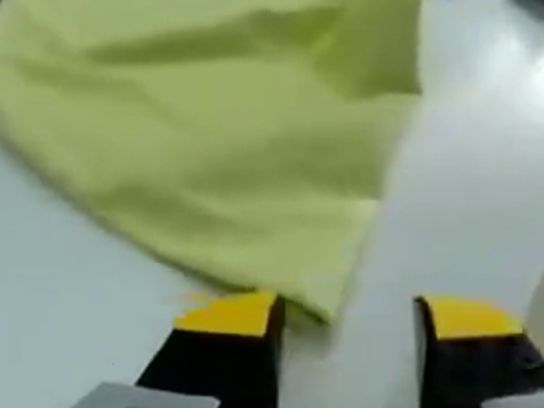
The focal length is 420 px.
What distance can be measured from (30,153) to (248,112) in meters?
0.116

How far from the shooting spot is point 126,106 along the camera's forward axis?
203 millimetres

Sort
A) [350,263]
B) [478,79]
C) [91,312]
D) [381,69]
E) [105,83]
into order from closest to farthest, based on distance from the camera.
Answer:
[91,312], [350,263], [105,83], [381,69], [478,79]

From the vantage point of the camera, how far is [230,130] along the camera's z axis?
0.210 meters

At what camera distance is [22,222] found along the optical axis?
151mm

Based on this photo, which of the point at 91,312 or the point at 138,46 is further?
the point at 138,46

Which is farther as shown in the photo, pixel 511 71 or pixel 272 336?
pixel 511 71

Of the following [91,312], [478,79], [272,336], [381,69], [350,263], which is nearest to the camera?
[272,336]

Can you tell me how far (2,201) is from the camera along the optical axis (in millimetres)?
153

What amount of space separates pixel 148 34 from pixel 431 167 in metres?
0.187

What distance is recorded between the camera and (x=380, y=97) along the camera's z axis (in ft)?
0.850

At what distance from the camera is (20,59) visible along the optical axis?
0.203m

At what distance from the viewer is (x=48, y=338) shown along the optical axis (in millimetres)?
127

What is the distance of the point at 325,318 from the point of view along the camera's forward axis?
0.157m

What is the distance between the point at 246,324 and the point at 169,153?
4.42 inches

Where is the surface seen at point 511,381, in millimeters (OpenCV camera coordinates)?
(45, 38, 69)

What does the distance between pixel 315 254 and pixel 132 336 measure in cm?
8.2

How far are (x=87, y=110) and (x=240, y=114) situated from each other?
0.267 ft

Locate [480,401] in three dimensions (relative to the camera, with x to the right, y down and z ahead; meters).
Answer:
(0.037, 0.040, 0.067)

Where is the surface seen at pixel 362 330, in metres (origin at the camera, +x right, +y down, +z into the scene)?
(0.034, 0.051, 0.158)

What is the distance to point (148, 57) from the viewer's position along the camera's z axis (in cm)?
22.9

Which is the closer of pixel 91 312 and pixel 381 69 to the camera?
pixel 91 312

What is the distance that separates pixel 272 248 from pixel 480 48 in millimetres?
369
